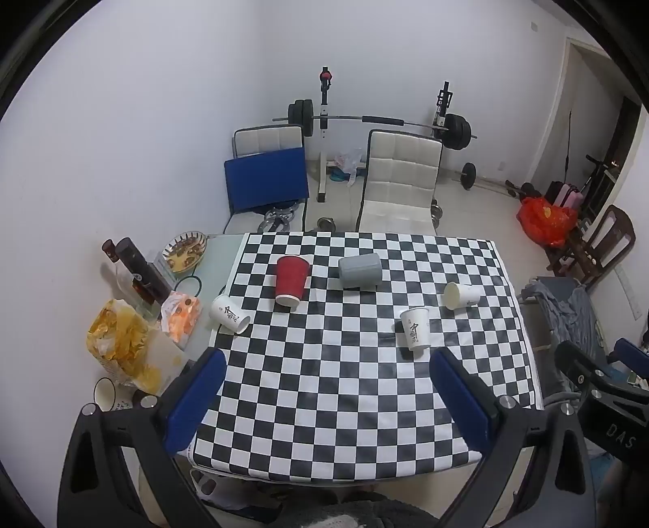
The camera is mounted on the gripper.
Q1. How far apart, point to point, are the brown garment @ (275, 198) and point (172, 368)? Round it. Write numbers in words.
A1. no brown garment in view

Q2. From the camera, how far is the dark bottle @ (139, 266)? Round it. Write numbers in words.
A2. sixty-four centimetres

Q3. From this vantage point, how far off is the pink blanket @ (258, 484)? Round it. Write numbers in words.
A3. can't see any pink blanket

